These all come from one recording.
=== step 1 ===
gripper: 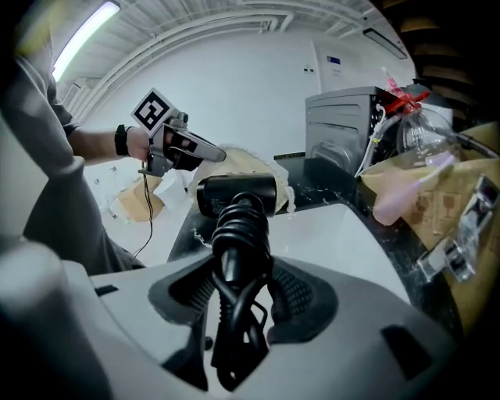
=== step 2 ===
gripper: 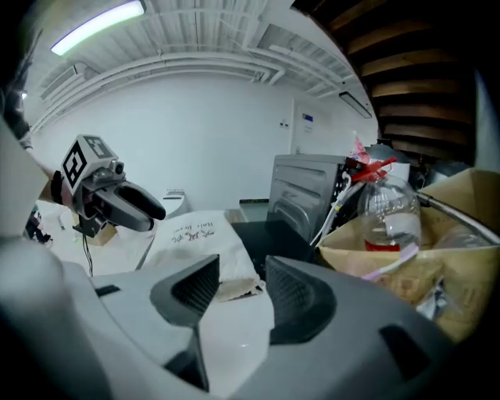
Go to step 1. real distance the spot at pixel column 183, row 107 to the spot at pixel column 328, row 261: 2.30 m.
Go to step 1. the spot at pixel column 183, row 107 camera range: 1.45 m.
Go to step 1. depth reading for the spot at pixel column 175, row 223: 1.67 m.
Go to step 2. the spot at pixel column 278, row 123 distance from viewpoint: 1.82 m.
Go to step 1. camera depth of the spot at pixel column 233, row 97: 1.42 m.
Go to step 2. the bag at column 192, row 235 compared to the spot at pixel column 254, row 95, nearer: The bag at column 192, row 235.
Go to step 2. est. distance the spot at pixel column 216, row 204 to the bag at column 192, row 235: 1.85 m.
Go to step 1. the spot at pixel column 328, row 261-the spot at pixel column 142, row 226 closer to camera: The spot at pixel column 328, row 261.
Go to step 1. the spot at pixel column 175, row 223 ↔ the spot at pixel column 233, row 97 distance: 2.11 m.
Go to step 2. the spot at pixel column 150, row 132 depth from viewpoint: 1.41 m.
